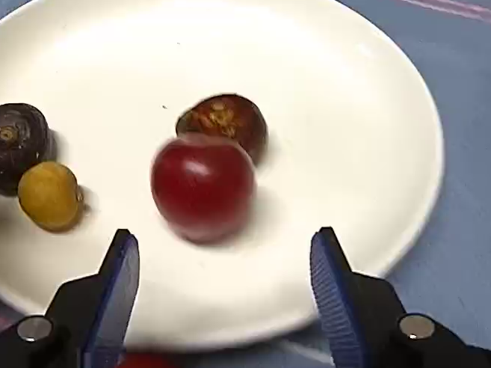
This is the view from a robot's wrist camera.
need width of the red cherry tomato @ (202, 177)
In m, please. Just the number.
0.039

Estimate the true distance between the white plate @ (115, 52) and the red cherry tomato @ (202, 177). In m, please. Just the number.
0.141

Find which of the white plate @ (115, 52) and the red cherry tomato @ (202, 177) lies farther from the camera.
white plate

